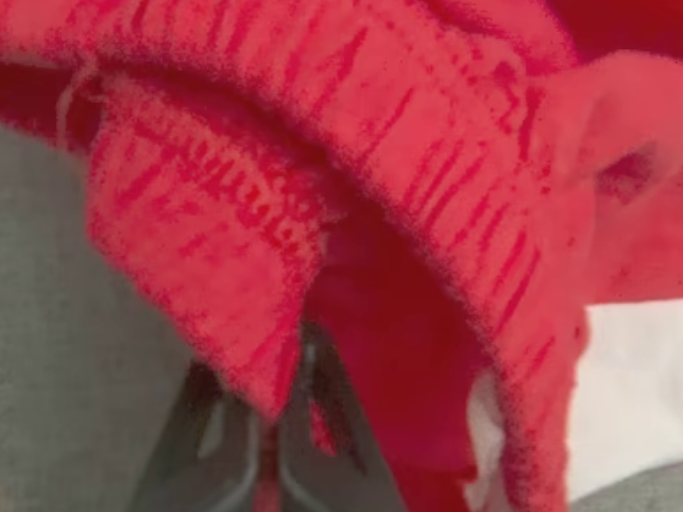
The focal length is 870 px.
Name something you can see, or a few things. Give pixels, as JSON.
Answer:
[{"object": "garment", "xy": [450, 45]}]

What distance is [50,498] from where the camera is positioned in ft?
0.434

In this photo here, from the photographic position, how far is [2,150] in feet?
0.475

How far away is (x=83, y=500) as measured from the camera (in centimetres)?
13.5

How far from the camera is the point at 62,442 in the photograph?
0.446 ft

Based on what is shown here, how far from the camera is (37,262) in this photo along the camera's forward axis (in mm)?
142

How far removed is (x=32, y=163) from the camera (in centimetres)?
14.7

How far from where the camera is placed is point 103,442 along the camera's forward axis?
13.9 cm
